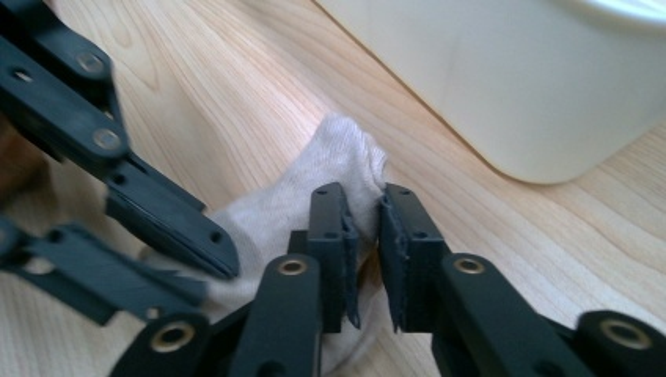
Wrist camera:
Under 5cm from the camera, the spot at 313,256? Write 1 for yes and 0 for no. 0
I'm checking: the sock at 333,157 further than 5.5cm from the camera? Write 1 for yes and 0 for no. 1
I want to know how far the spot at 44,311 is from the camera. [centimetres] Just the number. 12.5
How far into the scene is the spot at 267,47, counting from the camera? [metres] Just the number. 0.200
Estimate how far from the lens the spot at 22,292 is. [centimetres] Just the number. 12.9
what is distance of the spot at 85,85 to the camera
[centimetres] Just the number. 9.9
